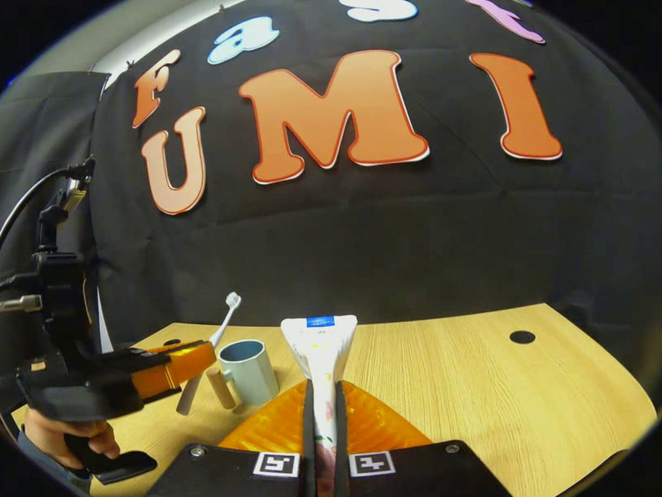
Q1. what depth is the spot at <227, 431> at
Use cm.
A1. 24.6 centimetres

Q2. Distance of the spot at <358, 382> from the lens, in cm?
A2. 34.3 centimetres

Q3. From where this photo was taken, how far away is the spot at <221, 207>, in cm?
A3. 56.4 centimetres

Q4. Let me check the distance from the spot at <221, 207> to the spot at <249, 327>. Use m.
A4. 0.346 metres

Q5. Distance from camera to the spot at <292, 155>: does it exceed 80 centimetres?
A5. No

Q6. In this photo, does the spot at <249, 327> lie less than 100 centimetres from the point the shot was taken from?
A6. Yes

